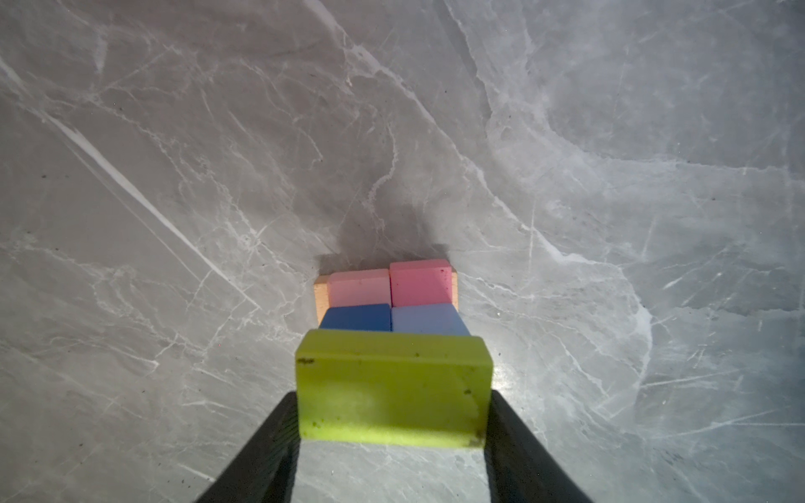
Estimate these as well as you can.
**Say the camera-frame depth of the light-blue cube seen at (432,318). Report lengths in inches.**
About 4.7 in from the camera.

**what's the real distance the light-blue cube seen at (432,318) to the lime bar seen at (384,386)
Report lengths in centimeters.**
I get 4.1 cm.

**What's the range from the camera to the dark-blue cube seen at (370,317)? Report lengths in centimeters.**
12.1 cm or so.

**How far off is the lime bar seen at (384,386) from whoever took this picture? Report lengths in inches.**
Roughly 3.4 in from the viewpoint.

